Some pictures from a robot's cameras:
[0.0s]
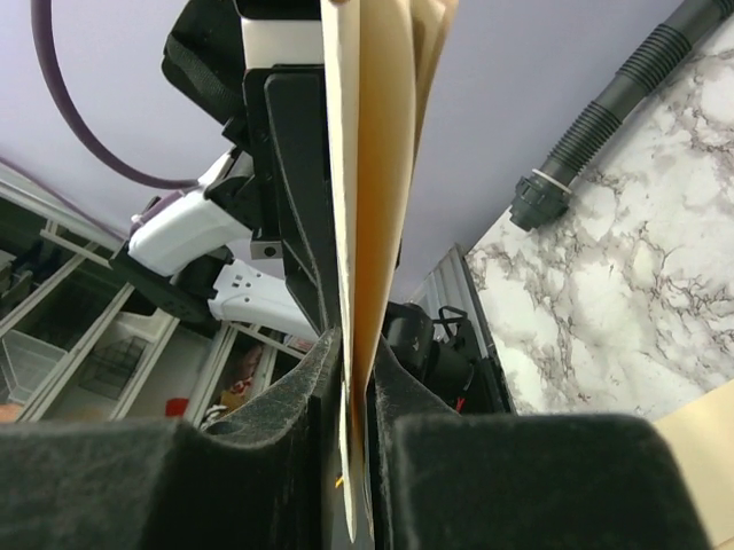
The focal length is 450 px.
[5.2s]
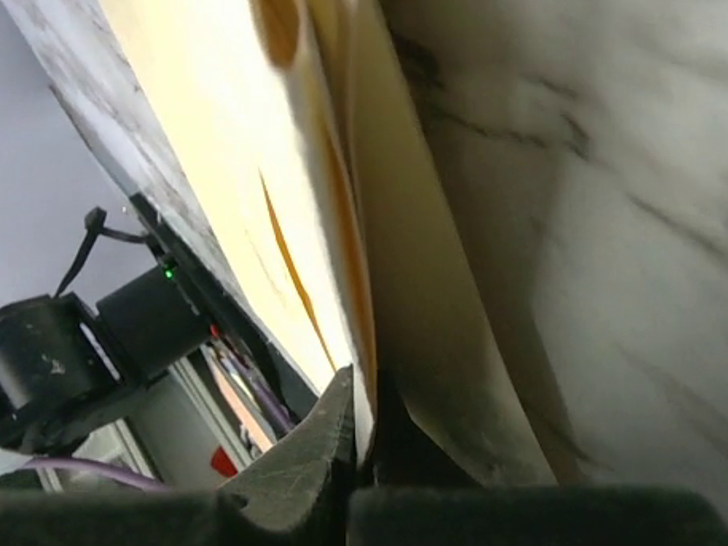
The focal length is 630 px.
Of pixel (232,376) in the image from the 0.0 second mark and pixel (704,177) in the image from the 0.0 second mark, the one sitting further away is pixel (232,376) in the image from the 0.0 second mark.
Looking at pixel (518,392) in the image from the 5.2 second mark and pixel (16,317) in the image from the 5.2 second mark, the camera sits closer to pixel (518,392) in the image from the 5.2 second mark.
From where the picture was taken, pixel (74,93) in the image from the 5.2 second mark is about 441 millimeters away.
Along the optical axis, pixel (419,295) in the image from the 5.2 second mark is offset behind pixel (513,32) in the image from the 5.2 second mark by 35 millimeters.
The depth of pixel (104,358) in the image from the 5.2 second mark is 400 millimeters.
